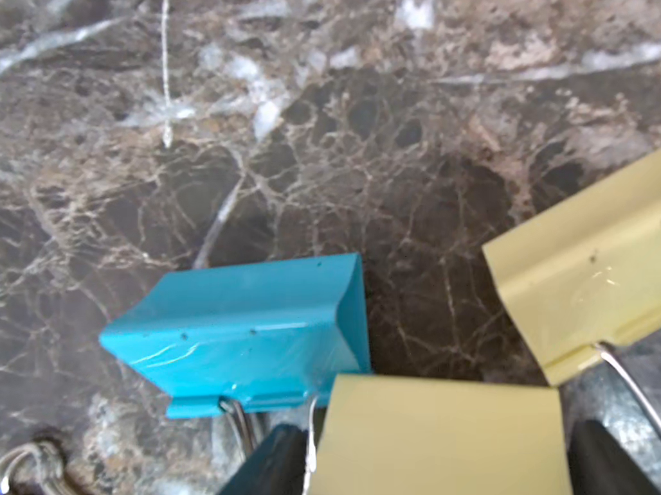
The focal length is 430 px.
Operator: How far back from the lens is the spot at pixel (382, 59)? Answer in a sentence.
Robot: The camera is separated from the spot at pixel (382, 59) by 0.10m.
Operator: Is the spot at pixel (458, 253) nearer the camera than the spot at pixel (79, 398) is? Answer yes or no.
Robot: Yes.
Operator: Tell me which of the spot at pixel (474, 62) and the spot at pixel (44, 208) is more distant from the lens. Answer in a sentence.
Robot: Looking at the spot at pixel (474, 62) and the spot at pixel (44, 208), the one further back is the spot at pixel (44, 208).
Operator: Say the depth of the spot at pixel (251, 373). Answer in a sentence.
Robot: The range from the camera to the spot at pixel (251, 373) is 0.11m.
Operator: depth from camera for the spot at pixel (267, 468)
Answer in a sentence.
Robot: From the lens, the spot at pixel (267, 468) is about 0.09m away.
Operator: Tell me the distance between the spot at pixel (79, 398) and the spot at pixel (44, 208). Answer in a sentence.
Robot: A straight line from the spot at pixel (79, 398) to the spot at pixel (44, 208) would be 0.05m long.
